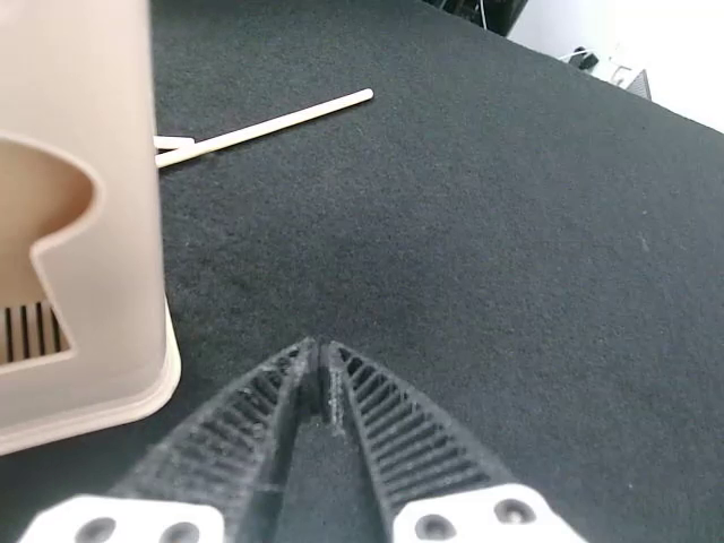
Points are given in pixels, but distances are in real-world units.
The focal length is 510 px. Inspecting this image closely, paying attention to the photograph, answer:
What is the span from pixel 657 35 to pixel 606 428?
1074 mm

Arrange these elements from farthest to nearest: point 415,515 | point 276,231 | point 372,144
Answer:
1. point 372,144
2. point 276,231
3. point 415,515

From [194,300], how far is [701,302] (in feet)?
0.83

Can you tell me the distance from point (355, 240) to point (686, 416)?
16.5cm

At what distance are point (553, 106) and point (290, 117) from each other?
18.5 cm

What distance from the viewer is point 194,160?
24.3cm

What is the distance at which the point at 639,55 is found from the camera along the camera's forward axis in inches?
41.78

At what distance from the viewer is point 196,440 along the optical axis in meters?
0.10

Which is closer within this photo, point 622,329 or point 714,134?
point 622,329

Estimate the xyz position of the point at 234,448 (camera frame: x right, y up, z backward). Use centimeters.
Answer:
(-2.2, -3.4, -9.4)

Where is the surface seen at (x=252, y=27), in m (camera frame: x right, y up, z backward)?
(-0.063, 0.144, -0.316)

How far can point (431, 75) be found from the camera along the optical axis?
33.3cm

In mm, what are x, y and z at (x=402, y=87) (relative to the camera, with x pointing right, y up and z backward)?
(28, 108, -316)

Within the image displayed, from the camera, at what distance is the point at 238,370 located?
0.19 meters

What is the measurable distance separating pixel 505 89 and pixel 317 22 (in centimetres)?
13.2

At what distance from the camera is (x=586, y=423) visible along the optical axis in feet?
0.70

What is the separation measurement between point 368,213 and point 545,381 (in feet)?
0.36

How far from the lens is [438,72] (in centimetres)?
33.6

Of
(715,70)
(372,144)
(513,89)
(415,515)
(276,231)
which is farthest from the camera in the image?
(715,70)

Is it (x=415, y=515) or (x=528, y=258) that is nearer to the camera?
(x=415, y=515)

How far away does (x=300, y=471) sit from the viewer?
0.17 m

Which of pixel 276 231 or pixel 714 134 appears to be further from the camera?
pixel 714 134

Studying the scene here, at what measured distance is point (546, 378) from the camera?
0.723ft
